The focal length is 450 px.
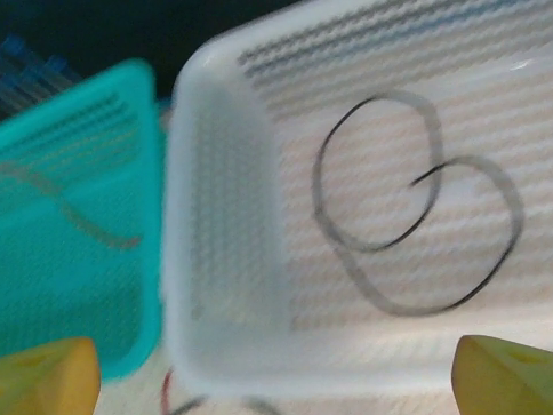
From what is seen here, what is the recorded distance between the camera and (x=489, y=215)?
32.0 cm

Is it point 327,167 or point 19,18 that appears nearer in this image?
point 327,167

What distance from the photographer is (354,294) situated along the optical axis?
339 millimetres

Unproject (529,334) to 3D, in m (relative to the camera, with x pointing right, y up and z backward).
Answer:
(0.163, -0.082, -0.291)

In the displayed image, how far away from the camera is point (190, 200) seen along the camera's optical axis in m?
0.313

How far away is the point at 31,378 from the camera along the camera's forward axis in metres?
0.073

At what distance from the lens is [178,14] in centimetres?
41.1

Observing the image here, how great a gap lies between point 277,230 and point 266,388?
0.521ft

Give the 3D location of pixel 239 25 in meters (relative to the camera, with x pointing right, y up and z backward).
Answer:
(-0.036, 0.175, -0.425)

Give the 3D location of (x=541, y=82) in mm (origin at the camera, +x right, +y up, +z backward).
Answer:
(201, 95, -337)

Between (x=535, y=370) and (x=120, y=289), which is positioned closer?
(x=535, y=370)

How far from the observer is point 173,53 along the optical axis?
0.458 metres

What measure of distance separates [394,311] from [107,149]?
321 millimetres

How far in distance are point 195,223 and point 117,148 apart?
19.8cm

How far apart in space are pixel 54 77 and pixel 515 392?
1.750 ft

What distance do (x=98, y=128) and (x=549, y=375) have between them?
0.435 metres

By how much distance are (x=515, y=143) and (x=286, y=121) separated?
0.614 ft

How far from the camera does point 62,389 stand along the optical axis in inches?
3.16

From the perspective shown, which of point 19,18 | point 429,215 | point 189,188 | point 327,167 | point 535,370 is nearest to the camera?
point 535,370

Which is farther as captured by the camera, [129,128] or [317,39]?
[129,128]

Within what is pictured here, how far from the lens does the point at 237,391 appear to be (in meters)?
0.245

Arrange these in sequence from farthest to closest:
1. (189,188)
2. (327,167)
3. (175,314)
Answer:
1. (327,167)
2. (189,188)
3. (175,314)

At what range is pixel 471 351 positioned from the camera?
0.088m
